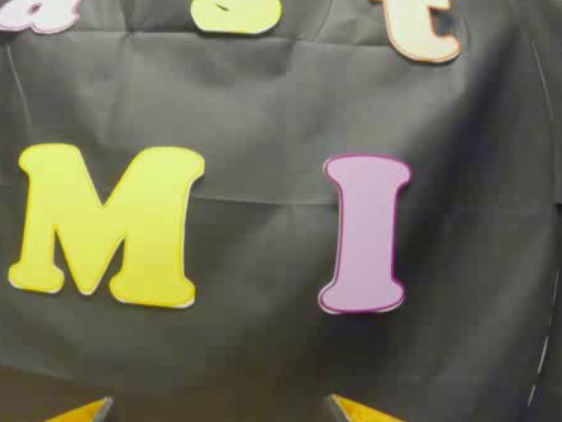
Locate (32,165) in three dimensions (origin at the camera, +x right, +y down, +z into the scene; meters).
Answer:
(-0.451, -0.100, 0.641)

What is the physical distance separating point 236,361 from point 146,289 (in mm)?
207

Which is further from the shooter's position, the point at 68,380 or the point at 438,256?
the point at 438,256

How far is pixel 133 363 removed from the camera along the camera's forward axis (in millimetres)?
608

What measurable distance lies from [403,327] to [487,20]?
86.9 cm

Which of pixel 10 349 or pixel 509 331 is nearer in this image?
pixel 10 349

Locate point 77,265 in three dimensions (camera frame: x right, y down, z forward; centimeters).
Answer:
(-34.6, 10.5, 62.8)

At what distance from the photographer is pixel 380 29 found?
81.6cm

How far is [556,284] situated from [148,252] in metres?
0.808

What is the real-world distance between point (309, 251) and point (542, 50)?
842mm

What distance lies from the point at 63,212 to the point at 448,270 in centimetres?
71.2

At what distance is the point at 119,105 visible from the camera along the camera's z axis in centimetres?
69.7

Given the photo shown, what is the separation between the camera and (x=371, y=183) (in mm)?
716

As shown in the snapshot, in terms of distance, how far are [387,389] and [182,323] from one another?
1.316ft

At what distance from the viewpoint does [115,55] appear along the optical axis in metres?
0.721

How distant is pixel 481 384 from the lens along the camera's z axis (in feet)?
2.203

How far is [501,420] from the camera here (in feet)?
2.144

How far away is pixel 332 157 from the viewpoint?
72.9cm

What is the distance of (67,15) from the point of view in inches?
27.77

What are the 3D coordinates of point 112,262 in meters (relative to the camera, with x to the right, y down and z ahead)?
(-0.287, 0.100, 0.645)
